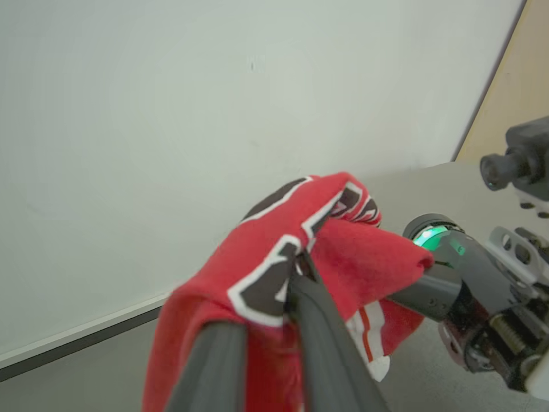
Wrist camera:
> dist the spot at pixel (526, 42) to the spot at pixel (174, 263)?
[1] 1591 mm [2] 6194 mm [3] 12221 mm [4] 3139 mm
1
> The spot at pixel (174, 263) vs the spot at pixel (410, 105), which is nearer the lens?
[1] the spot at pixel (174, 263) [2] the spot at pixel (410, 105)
1
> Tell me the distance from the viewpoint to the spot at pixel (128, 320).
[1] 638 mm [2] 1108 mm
1
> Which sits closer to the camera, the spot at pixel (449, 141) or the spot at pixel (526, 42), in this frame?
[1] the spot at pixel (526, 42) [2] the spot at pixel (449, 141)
1
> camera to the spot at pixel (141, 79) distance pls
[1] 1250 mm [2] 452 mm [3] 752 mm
2
